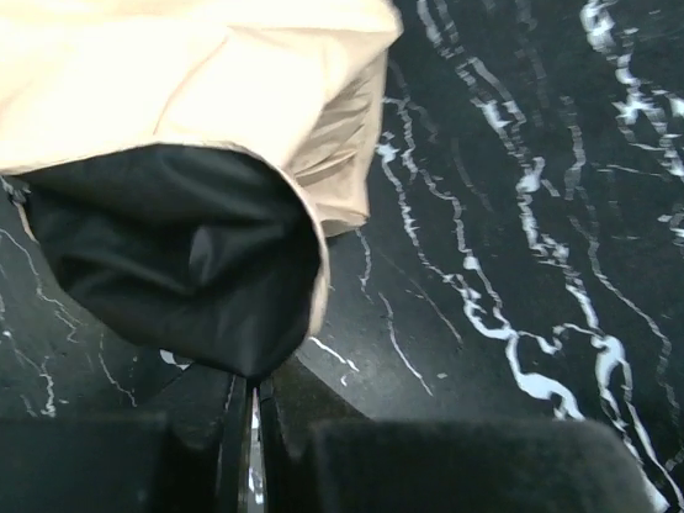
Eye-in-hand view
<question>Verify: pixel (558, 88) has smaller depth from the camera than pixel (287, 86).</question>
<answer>no</answer>
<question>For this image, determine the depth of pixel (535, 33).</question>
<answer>about 30.9 centimetres</answer>
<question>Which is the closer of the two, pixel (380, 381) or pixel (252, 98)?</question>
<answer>pixel (252, 98)</answer>
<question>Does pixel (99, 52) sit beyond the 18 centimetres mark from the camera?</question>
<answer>no</answer>
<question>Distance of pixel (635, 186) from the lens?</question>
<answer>about 31.9 centimetres</answer>
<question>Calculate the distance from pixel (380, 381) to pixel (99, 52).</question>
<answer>about 18.7 centimetres</answer>
